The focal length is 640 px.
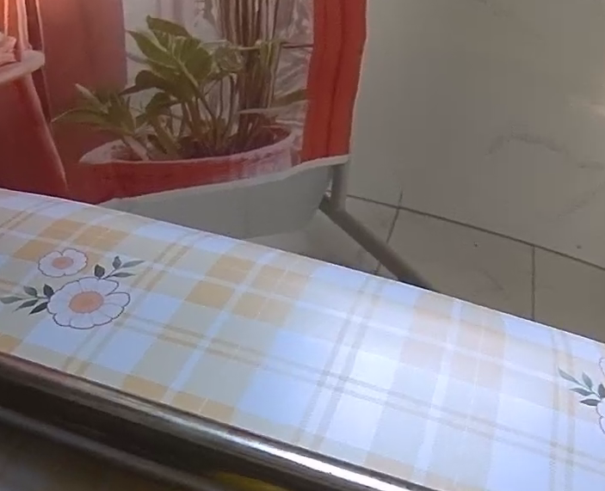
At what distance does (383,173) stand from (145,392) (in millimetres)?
1134

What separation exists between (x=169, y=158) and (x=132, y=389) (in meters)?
0.73

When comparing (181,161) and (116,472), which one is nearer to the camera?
(116,472)

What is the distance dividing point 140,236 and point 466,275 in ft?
3.15

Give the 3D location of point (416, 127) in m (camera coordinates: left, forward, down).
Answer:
(-0.230, 1.270, -0.241)

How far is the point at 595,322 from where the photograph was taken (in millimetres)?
1162

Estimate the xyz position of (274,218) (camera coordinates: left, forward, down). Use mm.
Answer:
(47, 1124, -46)

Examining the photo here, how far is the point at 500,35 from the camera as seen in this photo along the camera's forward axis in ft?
3.70

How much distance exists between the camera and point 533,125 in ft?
3.93

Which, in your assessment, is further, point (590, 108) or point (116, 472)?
point (590, 108)

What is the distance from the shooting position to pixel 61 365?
0.26 meters

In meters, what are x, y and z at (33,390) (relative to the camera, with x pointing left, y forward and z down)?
(0.099, 0.218, 0.052)

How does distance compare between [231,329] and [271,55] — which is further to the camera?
[271,55]

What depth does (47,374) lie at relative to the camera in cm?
22.1

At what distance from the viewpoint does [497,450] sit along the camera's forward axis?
0.816 feet

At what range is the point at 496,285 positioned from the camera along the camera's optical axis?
121.3 cm

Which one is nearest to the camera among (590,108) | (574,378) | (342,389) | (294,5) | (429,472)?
(429,472)

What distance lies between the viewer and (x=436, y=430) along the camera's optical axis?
0.25 m

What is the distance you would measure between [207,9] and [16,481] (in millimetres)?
783

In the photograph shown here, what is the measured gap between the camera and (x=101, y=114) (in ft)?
2.87

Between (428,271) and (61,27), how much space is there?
2.559 feet

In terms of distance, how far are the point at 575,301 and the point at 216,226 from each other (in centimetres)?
71.1

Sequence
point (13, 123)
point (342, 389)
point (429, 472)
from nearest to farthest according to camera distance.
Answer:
point (429, 472)
point (342, 389)
point (13, 123)
